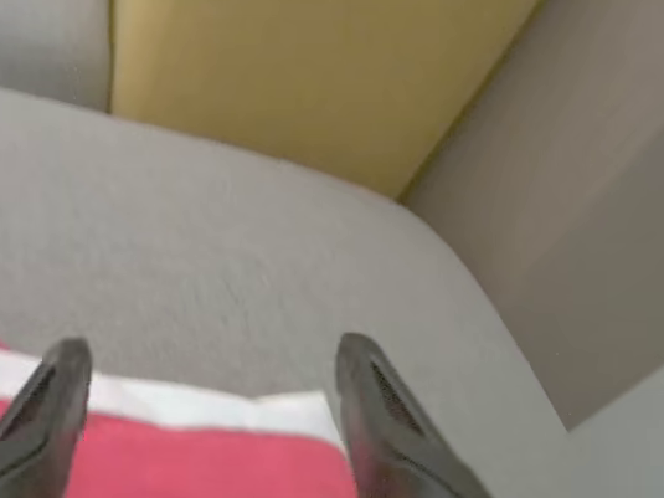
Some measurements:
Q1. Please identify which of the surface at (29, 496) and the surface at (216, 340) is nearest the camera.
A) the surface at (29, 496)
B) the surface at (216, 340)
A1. A) the surface at (29, 496)

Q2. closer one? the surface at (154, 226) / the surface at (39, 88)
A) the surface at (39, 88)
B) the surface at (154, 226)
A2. B) the surface at (154, 226)

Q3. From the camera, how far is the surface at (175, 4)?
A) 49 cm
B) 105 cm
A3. A) 49 cm

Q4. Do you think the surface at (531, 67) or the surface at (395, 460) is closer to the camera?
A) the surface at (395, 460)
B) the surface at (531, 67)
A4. A) the surface at (395, 460)

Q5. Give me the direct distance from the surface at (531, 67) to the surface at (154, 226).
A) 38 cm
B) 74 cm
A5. A) 38 cm

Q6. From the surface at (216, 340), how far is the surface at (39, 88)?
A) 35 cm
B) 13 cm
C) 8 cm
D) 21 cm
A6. A) 35 cm

